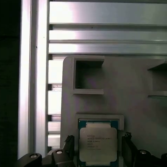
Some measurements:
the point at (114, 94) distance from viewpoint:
6.8 inches
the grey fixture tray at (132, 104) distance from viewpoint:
6.7 inches
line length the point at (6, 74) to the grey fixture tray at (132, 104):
41.9 inches
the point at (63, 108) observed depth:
6.8 inches
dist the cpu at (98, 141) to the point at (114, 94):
2.3 inches
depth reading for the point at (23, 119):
7.0 inches
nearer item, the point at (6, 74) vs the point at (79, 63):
The point at (79, 63)
